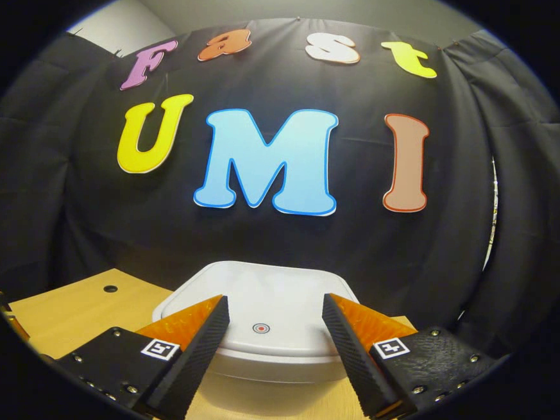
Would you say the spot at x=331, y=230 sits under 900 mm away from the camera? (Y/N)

Y

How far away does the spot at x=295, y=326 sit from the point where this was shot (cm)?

15.6 cm

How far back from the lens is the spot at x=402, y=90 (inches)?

16.9 in

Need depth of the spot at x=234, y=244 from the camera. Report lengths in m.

0.503 m

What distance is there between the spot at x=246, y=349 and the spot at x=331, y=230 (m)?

0.392 m

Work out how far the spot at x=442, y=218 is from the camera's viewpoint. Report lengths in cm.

45.8 cm

